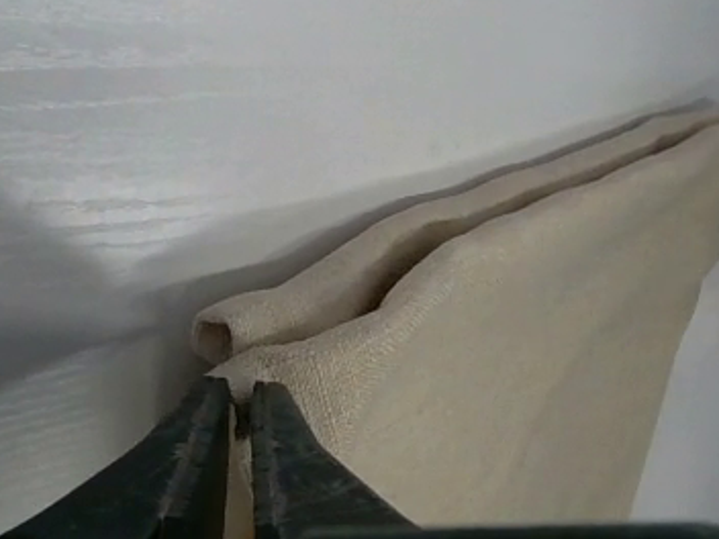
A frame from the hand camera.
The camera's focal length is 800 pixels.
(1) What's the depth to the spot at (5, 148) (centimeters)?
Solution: Around 12.3 centimeters
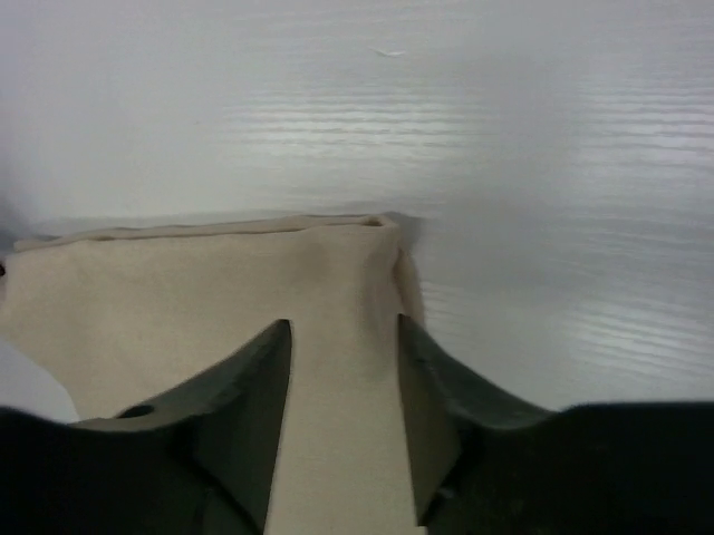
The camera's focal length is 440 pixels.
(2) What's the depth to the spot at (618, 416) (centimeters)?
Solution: Around 3.3 centimeters
